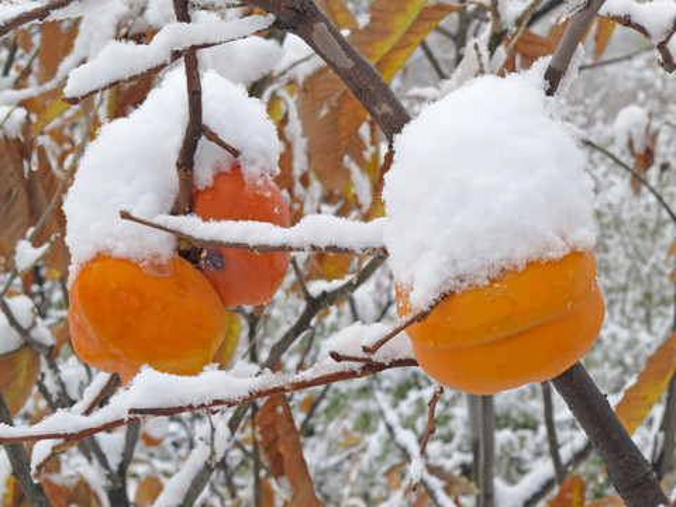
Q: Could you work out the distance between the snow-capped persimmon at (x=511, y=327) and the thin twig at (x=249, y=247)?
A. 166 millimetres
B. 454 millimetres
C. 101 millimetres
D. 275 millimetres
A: C
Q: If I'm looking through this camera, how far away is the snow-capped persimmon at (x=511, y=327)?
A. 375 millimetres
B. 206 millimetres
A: A
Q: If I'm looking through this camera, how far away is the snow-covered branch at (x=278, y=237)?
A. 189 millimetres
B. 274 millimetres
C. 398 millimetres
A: C
